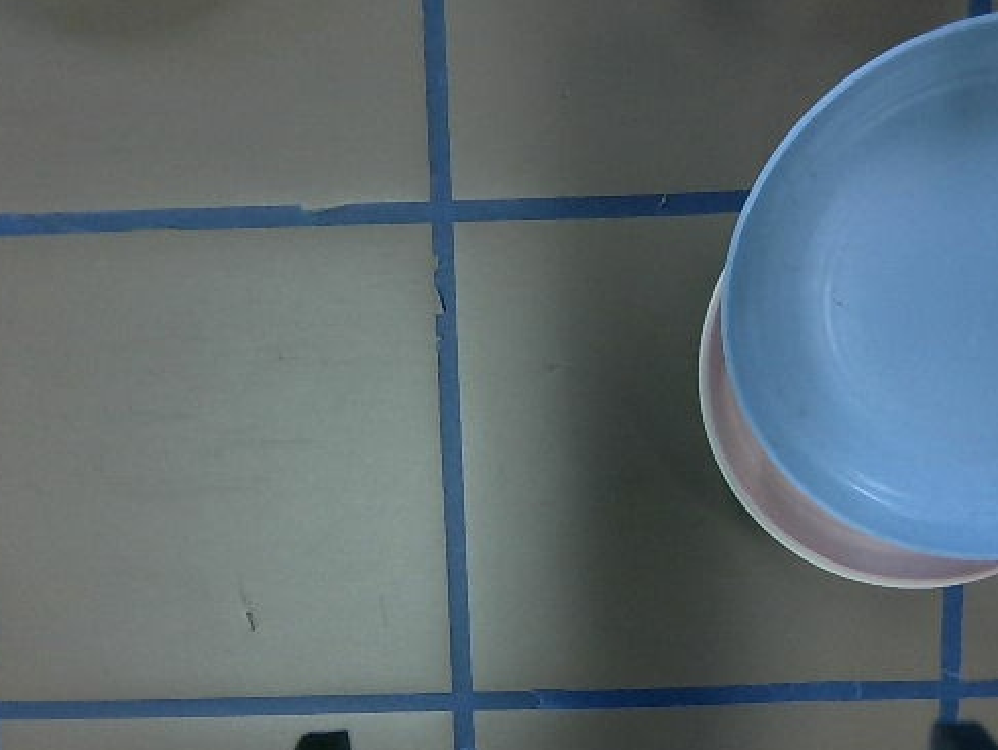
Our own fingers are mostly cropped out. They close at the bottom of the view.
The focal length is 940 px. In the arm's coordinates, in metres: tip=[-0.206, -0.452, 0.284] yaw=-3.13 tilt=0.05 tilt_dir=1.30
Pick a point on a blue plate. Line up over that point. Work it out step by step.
Blue plate: pixel (966, 278)
Going straight down, the gripper lands at: (596, 433)
Offset right in the image ≈ 0.149 m
Offset up in the image ≈ 0.073 m
Image right, in the arm's axes = (cos(yaw), sin(yaw)) = (cos(-3.13), sin(-3.13)) = (-1.000, -0.012)
Image up, in the arm's axes = (-sin(yaw), cos(yaw)) = (0.012, -1.000)
Move = offset right × image right + offset up × image up = 0.149 × (-1.000, -0.012) + 0.073 × (0.012, -1.000) = (-0.148, -0.075) m
Goal = tip + move = (-0.206, -0.452) + (-0.148, -0.075) = (-0.354, -0.527) m
Length of the move = √((-0.148)² + (-0.075)²) = 0.166 m
Lined up to begin with (within 0.02 m)? 0.166 ≥ 0.02, so no
